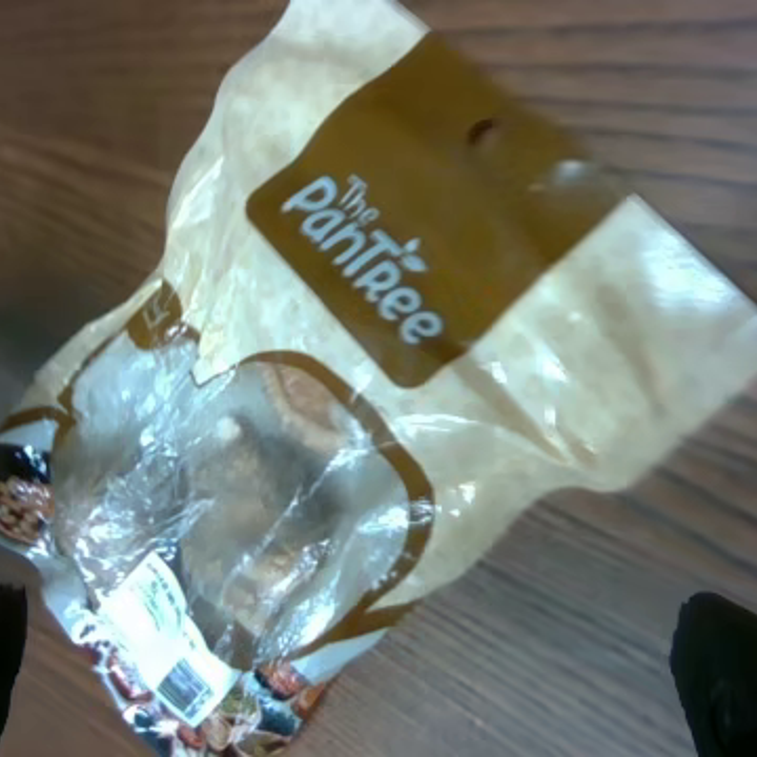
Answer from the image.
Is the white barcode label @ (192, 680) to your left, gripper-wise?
yes
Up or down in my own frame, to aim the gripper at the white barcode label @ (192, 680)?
Shift down.
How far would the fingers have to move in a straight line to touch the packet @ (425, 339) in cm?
approx 7.9 cm
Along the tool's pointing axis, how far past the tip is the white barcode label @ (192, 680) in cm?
It's 7.7 cm.
